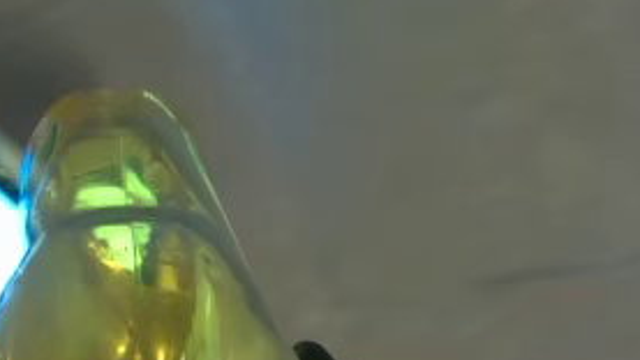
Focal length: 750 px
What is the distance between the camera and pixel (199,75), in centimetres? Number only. 23.4
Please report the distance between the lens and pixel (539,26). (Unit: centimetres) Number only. 20.9
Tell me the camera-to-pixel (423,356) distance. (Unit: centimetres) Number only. 28.2
